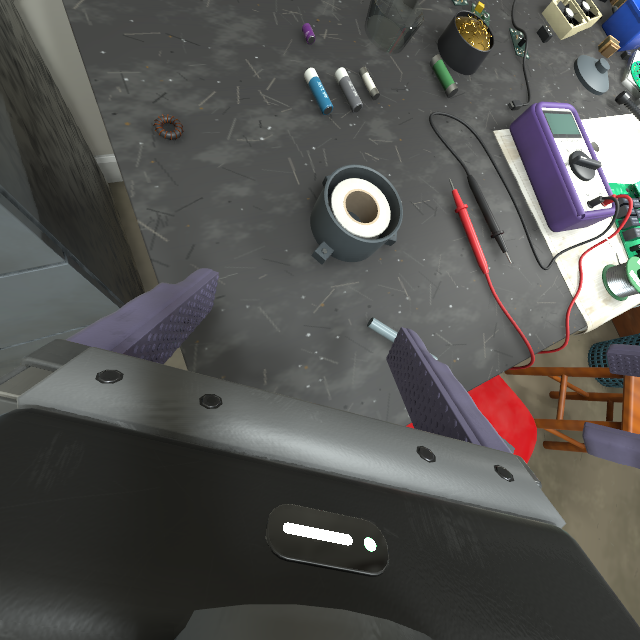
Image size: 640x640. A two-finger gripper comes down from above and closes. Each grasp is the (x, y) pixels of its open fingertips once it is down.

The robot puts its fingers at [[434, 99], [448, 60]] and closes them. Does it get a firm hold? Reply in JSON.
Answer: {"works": false, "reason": "blocked"}

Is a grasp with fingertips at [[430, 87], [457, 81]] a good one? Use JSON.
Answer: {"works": true}

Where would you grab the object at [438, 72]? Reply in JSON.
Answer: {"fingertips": [[429, 83], [453, 77]]}

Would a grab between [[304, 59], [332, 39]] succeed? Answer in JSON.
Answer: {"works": false, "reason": "misses"}

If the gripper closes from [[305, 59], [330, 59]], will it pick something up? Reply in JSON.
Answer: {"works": false, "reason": "misses"}

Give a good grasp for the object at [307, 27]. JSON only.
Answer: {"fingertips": [[294, 35], [319, 35]]}

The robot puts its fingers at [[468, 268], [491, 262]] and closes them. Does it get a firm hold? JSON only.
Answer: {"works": true}

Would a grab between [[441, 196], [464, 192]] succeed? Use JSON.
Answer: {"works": false, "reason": "off_balance"}

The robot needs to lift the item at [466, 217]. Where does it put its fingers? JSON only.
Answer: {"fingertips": [[463, 261], [488, 252]]}

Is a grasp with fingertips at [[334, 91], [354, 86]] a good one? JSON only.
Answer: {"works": true}

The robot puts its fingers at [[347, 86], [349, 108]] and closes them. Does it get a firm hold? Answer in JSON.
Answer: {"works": false, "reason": "too_narrow"}

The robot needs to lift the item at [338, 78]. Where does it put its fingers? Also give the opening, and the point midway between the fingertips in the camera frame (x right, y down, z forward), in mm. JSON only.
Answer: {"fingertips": [[335, 96], [357, 91]], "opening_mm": 34, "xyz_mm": [31, -267, 364]}

